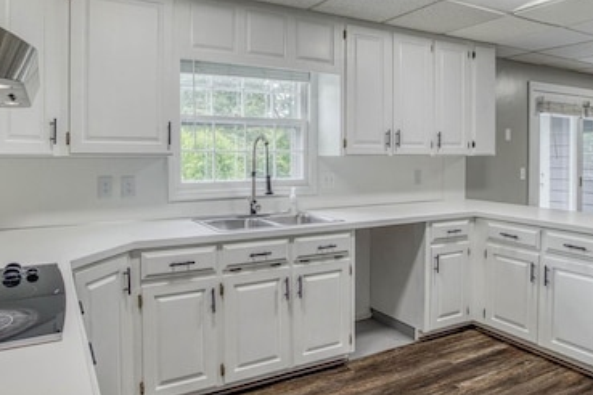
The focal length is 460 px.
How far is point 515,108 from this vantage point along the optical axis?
4.75 metres

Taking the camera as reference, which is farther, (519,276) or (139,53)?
(519,276)

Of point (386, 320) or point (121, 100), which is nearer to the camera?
point (121, 100)

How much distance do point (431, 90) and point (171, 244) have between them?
2396mm

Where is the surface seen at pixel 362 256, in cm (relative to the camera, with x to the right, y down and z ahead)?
(52, 45, 374)

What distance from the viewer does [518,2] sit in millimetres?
2925

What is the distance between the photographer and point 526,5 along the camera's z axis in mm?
2996

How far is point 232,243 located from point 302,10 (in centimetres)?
163

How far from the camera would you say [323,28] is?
3072mm

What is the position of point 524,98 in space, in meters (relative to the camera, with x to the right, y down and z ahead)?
(2.39, -1.05, 4.83)

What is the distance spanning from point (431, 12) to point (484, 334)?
2338mm

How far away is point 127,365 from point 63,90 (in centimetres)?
140

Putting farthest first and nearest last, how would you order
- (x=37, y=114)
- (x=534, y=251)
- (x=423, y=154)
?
(x=423, y=154) > (x=534, y=251) > (x=37, y=114)

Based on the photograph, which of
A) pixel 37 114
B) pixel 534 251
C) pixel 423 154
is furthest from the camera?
pixel 423 154

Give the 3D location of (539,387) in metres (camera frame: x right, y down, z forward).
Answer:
(1.37, 1.06, 2.78)

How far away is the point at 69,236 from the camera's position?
2311mm

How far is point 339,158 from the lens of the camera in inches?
139

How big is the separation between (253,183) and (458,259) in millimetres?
1583

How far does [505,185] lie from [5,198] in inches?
170

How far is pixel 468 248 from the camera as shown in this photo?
344cm

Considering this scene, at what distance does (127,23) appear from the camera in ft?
7.98

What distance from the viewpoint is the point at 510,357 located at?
10.3ft

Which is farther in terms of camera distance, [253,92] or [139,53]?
[253,92]
